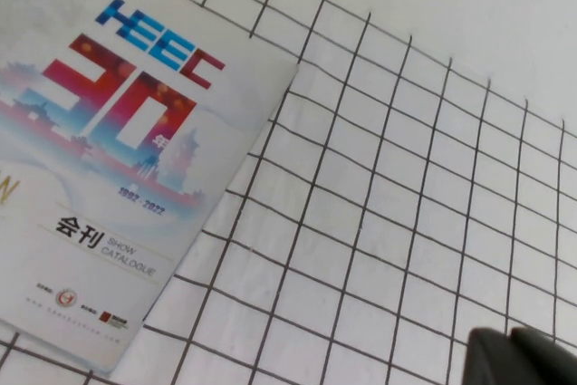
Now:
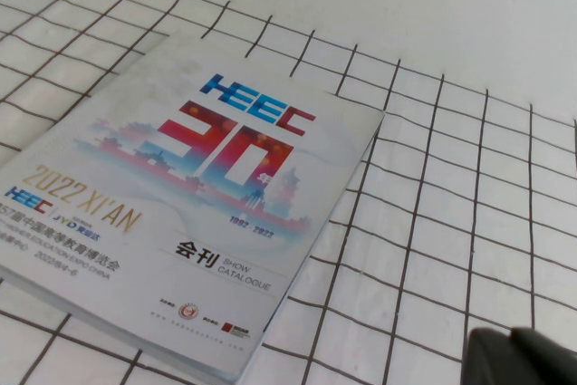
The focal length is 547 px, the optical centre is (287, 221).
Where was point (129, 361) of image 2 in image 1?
[5, 345]
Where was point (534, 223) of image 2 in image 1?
[424, 197]
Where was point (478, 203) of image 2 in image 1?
[376, 173]
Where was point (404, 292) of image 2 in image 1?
[289, 269]
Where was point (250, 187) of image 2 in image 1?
[144, 152]
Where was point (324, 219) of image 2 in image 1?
[220, 193]
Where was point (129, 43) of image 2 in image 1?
out of view
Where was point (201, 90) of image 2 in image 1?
[97, 19]
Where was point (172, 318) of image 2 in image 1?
[49, 305]
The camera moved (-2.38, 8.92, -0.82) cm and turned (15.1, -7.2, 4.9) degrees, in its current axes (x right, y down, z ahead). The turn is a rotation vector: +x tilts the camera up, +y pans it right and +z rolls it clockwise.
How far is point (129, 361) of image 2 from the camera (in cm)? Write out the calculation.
Same point in image 1: (5, 345)
Lens distortion: small
Without the rotation = (5, 345) rotated by (-15.1, 7.2, -4.9) degrees = (81, 521)
Disparity in y = 521 - 361 = 160 px
Pixels from centre = 521 - 221 = 300 px
Depth = (focal length * move down - pixels from centre * move ahead) / disparity = (547 * 8.92 - 300 * (-0.82)) / 160 = (4879.24 - (-246)) / 160 = 5125.24 / 160 = 32.0 cm
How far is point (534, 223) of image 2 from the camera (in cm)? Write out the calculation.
Same point in image 1: (424, 197)
Lens distortion: small
Without the rotation = (424, 197) rotated by (-15.1, 7.2, -4.9) degrees = (508, 330)
Disparity in y = 330 - 223 = 107 px
Pixels from centre = 330 - 221 = 109 px
Depth = (focal length * move down - pixels from centre * move ahead) / disparity = (547 * 8.92 - 109 * (-0.82)) / 107 = (4879.24 - (-89.38)) / 107 = 4968.62 / 107 = 46.4 cm
